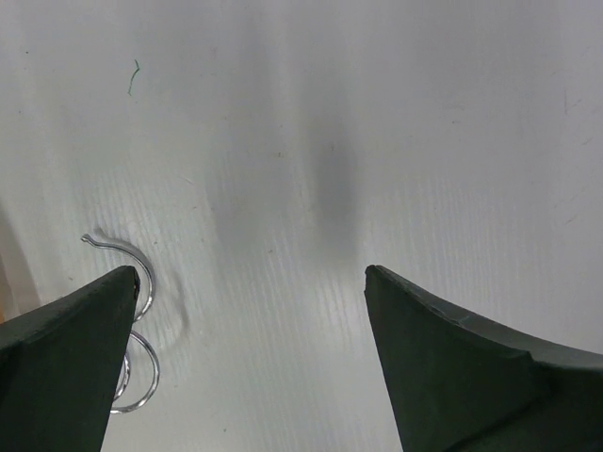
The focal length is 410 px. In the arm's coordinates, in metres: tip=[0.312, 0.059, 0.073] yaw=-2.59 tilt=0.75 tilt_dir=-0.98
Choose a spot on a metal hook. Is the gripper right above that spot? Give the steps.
Metal hook: pixel (123, 247)
Spot straight below the gripper: (255, 242)
Gap right in the picture ≈ -0.071 m
Gap up in the picture ≈ -0.002 m
Picture right, in the arm's axes = (cos(yaw), sin(yaw)) = (cos(-2.59), sin(-2.59)) = (-0.852, -0.524)
Picture up, in the arm's axes = (-sin(yaw), cos(yaw)) = (0.524, -0.852)
Move = gap right * picture right + gap up * picture up = -0.071 * (-0.852, -0.524) + (-0.002) * (0.524, -0.852) = (0.059, 0.039) m
Target = tip + move = (0.312, 0.059) + (0.059, 0.039) = (0.371, 0.098) m
Length of the move = sqrt(0.059^2 + 0.039^2) = 0.071 m
Lined up (within 0.02 m)? 0.071 >= 0.02, so no
